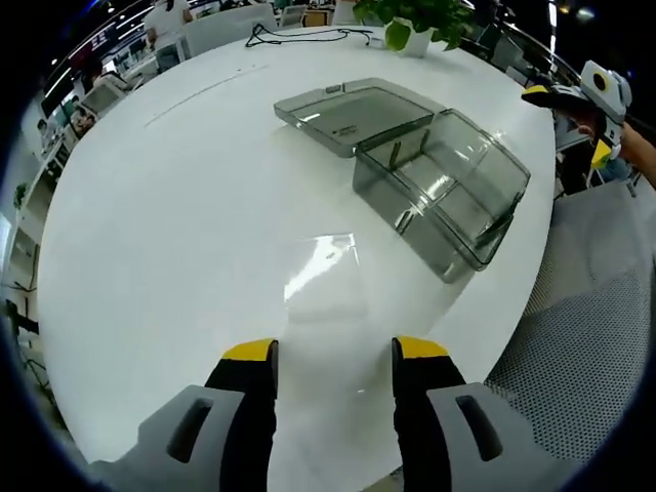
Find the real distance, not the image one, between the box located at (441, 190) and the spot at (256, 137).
Taking depth into account, the box located at (441, 190) and the spot at (256, 137) are 19.7 centimeters apart.

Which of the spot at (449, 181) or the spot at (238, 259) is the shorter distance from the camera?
In the comparison between the spot at (449, 181) and the spot at (238, 259), the closer to the camera is the spot at (238, 259).

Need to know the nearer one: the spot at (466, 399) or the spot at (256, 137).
In this photo, of the spot at (466, 399) and the spot at (256, 137), the one closer to the camera is the spot at (466, 399).

